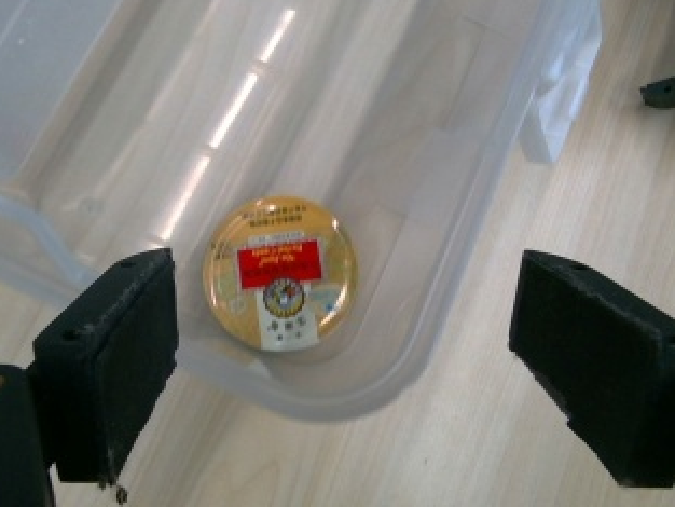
[request] I'm curious how wide the round gold tin is.
[reply] 0.069 metres
[request] How far into the scene is the round gold tin, counting from the camera?
[reply] 0.209 metres
[request] Camera distance of the bin?
[reply] 0.252 metres
